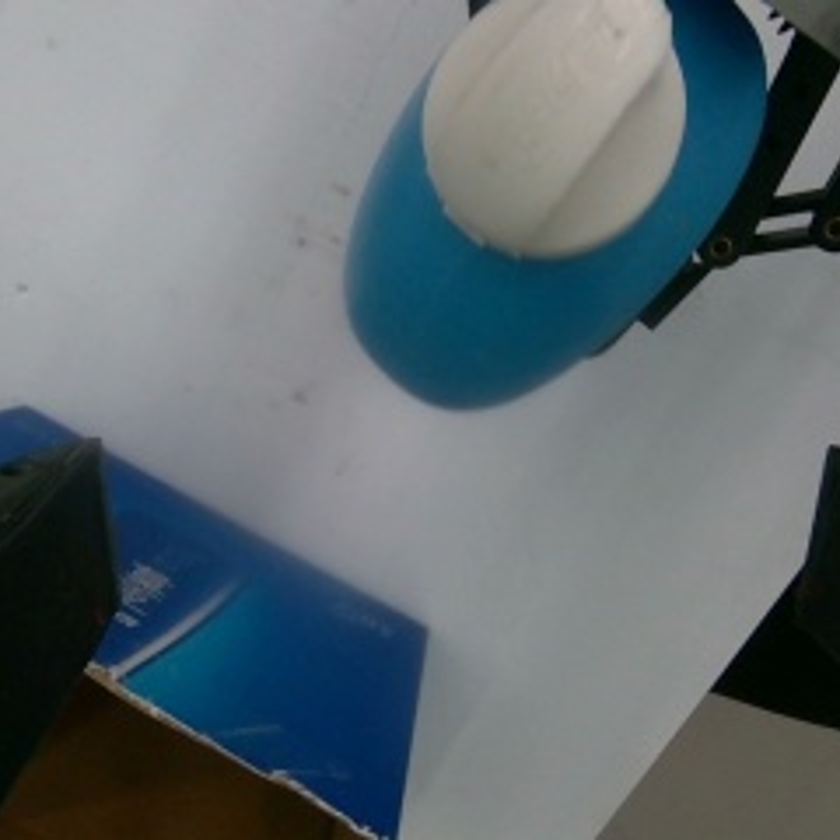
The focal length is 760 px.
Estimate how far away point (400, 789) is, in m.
0.27
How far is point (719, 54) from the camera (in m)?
0.12
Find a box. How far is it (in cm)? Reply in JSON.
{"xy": [232, 733], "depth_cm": 25.2}
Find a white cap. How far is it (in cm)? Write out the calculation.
Location: (554, 99)
Edges: (425, 127), (680, 127)
Apparent span = 680 - 425 = 255 px
Physical span: about 3.2 cm
Distance from the camera = focal length * physical span / apparent span = 760 * 3.2 / 255 = 9.5 cm
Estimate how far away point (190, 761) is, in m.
0.38
